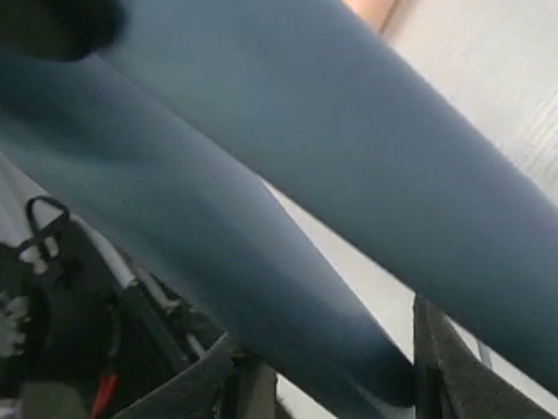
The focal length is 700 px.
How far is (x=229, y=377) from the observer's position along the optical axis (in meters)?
0.10

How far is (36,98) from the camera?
3.48 inches

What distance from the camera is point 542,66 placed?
35.6cm

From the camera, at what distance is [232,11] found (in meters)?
0.07

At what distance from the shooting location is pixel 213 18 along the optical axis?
0.229 ft

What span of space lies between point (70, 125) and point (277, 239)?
0.03 meters

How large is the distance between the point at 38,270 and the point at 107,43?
50.3 centimetres

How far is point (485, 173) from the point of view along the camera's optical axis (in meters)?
0.08

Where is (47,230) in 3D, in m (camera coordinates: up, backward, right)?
(-0.016, -0.548, -0.170)

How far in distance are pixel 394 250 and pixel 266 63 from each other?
2.7 centimetres

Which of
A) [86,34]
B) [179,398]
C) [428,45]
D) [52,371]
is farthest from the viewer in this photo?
[52,371]

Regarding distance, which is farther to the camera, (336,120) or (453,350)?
(453,350)

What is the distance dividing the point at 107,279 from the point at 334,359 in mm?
418

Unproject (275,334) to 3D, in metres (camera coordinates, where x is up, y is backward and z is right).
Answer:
(-0.019, -0.108, 0.000)

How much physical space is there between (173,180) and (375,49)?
0.03 m

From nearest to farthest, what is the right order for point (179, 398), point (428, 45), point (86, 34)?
point (86, 34) → point (179, 398) → point (428, 45)

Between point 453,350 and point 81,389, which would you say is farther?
point 81,389

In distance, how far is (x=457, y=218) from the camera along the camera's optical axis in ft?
0.26

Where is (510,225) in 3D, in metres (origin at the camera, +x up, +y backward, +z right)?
(-0.002, -0.083, 0.028)

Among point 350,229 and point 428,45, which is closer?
point 350,229

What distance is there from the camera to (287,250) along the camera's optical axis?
0.10m

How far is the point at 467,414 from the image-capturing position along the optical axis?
0.08 meters
